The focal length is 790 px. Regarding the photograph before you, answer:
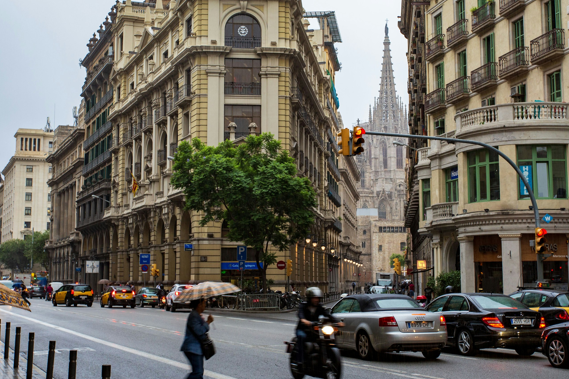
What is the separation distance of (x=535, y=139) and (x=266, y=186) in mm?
14623

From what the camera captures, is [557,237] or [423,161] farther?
[423,161]

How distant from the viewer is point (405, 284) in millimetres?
77662

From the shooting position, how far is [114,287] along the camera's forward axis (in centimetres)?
4801

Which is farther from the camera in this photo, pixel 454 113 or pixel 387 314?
pixel 454 113

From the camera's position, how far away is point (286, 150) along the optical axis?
4782 centimetres

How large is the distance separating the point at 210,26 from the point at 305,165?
1472cm

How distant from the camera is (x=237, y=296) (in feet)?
142

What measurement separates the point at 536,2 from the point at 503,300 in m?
18.3

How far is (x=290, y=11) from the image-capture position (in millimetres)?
52530

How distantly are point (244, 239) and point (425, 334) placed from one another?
26731 millimetres

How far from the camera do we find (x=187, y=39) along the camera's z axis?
51.4 meters

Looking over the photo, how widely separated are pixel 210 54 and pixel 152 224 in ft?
52.1

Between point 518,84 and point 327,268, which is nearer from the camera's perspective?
point 518,84

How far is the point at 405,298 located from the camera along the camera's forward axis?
17446 mm

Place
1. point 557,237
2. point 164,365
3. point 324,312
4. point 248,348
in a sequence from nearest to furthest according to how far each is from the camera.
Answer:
point 324,312 → point 164,365 → point 248,348 → point 557,237

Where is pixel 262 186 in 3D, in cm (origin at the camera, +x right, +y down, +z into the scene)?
(-115, -16, 4111)

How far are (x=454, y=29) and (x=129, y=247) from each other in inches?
1549

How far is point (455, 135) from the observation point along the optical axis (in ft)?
113

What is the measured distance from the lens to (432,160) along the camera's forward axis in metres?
39.2

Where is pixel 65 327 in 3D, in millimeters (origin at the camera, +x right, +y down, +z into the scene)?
(-7551, 4742, 27424)

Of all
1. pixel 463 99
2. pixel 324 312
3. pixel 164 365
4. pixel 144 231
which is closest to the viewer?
pixel 324 312

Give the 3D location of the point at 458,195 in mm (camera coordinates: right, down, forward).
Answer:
(7817, 246, 35758)
